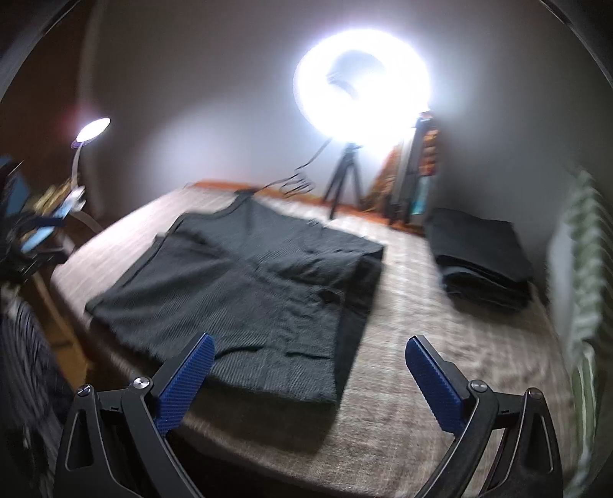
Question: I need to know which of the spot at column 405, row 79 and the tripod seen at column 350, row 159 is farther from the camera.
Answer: tripod seen at column 350, row 159

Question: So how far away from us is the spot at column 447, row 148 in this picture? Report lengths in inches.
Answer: 18.6

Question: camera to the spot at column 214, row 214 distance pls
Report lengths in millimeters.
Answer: 490

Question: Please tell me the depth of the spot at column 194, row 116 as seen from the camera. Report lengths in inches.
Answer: 25.9

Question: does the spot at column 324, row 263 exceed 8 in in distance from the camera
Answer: yes

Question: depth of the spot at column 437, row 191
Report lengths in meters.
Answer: 0.546

